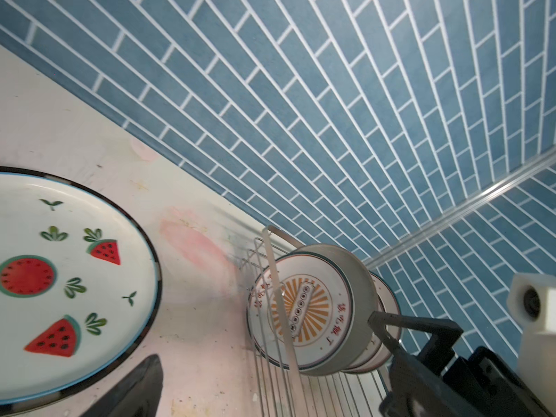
How far away from the viewer does the watermelon plate seen at x=41, y=267 sit? Round it.
Roughly 22 cm

hey which is further back, the surface at x=10, y=339 or the surface at x=128, y=31
The surface at x=128, y=31

ok so the surface at x=320, y=155 and the surface at x=336, y=90, which one is further away from the camera in this shot
The surface at x=320, y=155

Please tell me whether the surface at x=433, y=188 or the surface at x=437, y=26 is farther from the camera.
The surface at x=433, y=188

Calculate the distance from the surface at x=437, y=26 to the watermelon plate seen at x=41, y=267. Round it.
Roughly 69 cm

In this picture, how far from the camera is the surface at x=133, y=191? Round it.
Roughly 39 cm

